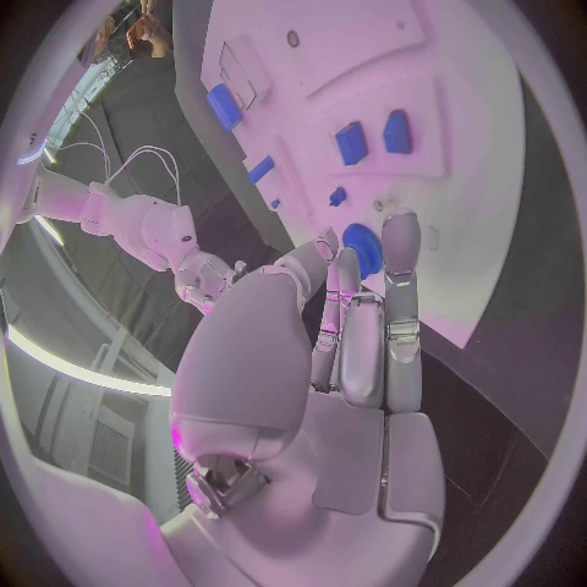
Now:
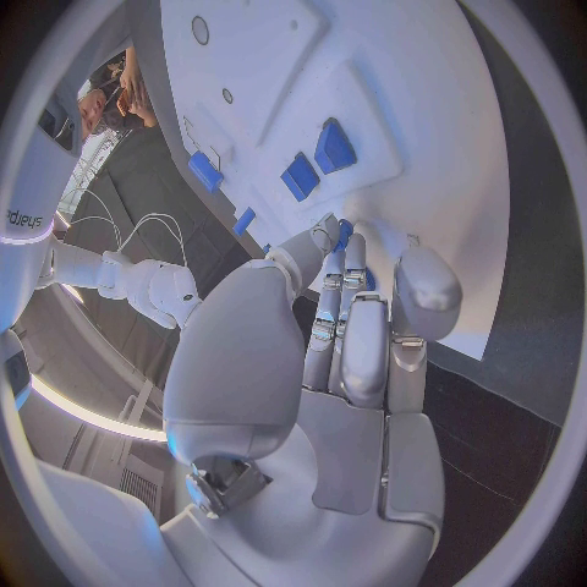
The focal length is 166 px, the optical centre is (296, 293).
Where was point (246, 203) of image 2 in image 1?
[265, 152]
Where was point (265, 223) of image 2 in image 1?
[285, 179]
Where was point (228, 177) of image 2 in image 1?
[248, 121]
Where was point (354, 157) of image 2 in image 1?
[410, 148]
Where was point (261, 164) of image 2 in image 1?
[302, 117]
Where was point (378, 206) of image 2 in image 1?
[414, 194]
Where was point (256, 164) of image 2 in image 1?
[295, 115]
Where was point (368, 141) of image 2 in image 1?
[427, 142]
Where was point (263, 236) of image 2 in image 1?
[274, 190]
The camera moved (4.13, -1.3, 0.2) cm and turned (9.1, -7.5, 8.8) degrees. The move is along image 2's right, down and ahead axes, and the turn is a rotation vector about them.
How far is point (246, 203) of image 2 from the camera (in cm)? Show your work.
In image 1: (265, 152)
Lens distortion: too large to triangulate
Depth by eye ≈ 24.8 cm
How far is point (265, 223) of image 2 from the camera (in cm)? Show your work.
In image 1: (285, 179)
Lens distortion: too large to triangulate
Depth by eye ≈ 24.5 cm
